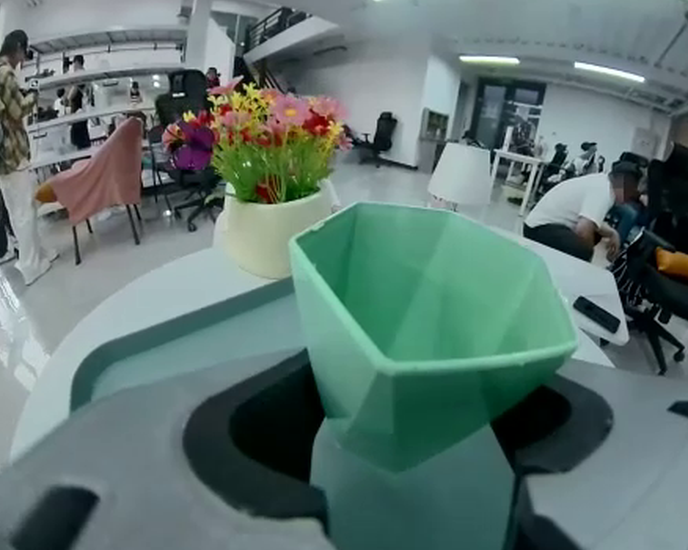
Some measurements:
Camera-to-surface at (x=569, y=91) range?

About 2.51 m.

Which is further into the scene, the surface at (x=189, y=321) or the surface at (x=379, y=115)?

The surface at (x=379, y=115).

how about the surface at (x=536, y=219), is it farther than 2.5 m from the camera
True or false?

False.

How far is the surface at (x=314, y=161) from me, looking through this camera?

About 0.22 m.

What's the distance from my viewpoint to the surface at (x=459, y=58)?

About 3.03 m.

Estimate how far from the lens the surface at (x=556, y=120) is.

About 2.97 m.

